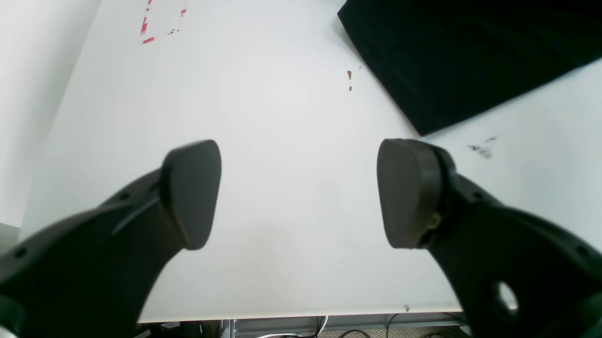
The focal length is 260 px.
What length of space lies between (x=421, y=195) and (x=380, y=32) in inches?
9.03

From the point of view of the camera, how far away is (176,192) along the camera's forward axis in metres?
0.08

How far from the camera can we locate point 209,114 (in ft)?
0.96

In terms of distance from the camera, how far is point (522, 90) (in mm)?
188

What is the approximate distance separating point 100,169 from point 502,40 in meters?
0.46

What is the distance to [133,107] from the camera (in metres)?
0.35

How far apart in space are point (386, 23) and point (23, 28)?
2.458 feet

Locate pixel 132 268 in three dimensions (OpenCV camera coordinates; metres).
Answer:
(-0.044, 0.025, 0.065)

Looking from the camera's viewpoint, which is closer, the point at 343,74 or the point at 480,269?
the point at 480,269

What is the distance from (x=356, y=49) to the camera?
0.25 m

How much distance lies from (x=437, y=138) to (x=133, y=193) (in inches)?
7.82

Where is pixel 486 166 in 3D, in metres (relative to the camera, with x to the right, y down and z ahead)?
(0.127, -0.004, 0.180)

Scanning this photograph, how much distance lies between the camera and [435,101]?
206mm

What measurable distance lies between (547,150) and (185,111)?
0.34 meters

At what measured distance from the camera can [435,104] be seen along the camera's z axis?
0.20 m

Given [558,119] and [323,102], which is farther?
[323,102]

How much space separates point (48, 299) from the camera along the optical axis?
4.8 cm

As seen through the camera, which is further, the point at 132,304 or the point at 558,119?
the point at 558,119

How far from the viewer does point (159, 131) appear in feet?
1.03

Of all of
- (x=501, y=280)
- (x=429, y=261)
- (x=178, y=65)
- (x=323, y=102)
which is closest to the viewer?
(x=501, y=280)

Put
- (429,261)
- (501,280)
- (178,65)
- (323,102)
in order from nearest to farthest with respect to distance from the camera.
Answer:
1. (501,280)
2. (429,261)
3. (323,102)
4. (178,65)

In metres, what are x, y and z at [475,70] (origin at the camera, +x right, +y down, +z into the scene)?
(0.136, -0.081, 0.204)

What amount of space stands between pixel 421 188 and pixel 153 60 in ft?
1.44
